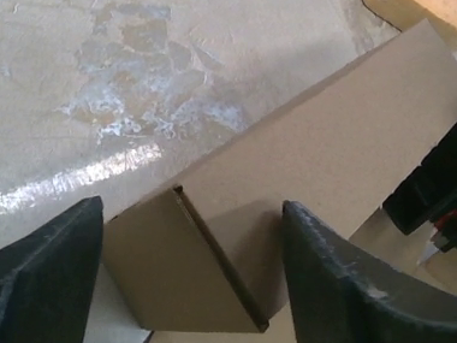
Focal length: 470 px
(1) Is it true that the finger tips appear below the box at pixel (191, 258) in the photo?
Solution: No
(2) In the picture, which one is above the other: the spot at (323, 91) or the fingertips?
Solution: The spot at (323, 91)
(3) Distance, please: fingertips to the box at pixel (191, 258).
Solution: Approx. 0.015 meters
